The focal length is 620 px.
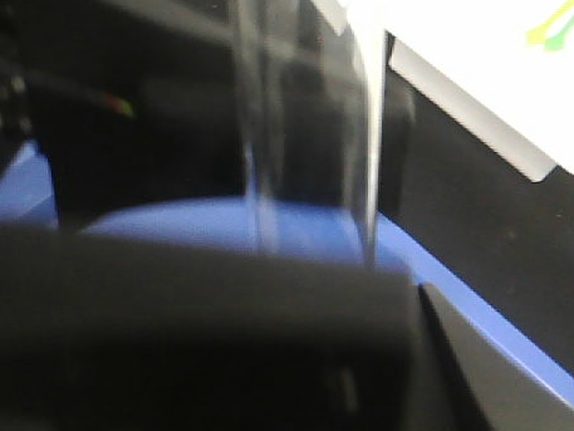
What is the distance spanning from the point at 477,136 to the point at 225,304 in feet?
1.242

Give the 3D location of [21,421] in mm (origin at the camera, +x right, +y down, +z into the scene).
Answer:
(-28, 22, 69)

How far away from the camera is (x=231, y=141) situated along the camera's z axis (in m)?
0.121

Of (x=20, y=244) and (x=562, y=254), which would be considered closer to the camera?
(x=20, y=244)

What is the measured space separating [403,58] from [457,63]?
0.119 ft

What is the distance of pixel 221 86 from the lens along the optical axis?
118 millimetres

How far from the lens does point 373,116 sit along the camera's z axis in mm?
91

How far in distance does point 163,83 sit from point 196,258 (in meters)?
0.066

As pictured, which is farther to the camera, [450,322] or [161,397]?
[450,322]

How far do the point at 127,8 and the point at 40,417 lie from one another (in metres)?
0.075

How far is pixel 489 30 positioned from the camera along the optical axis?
409mm

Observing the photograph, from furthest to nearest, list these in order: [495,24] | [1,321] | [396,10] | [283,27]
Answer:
[495,24] > [396,10] > [283,27] > [1,321]

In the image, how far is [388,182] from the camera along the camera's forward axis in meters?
0.124

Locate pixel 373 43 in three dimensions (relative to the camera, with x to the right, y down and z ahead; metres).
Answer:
(0.013, -0.025, 0.088)

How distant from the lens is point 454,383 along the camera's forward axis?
3.12 inches

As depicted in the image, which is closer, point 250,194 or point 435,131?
point 250,194

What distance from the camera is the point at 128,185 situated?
0.440ft

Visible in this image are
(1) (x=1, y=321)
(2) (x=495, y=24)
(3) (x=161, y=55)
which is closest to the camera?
(1) (x=1, y=321)

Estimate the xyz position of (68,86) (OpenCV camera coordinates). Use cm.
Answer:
(-4.3, -2.6, 12.3)

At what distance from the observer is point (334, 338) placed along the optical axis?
0.189 ft

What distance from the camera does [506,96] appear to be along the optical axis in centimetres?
38.7

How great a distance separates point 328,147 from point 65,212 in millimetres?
78

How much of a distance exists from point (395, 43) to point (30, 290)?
378mm
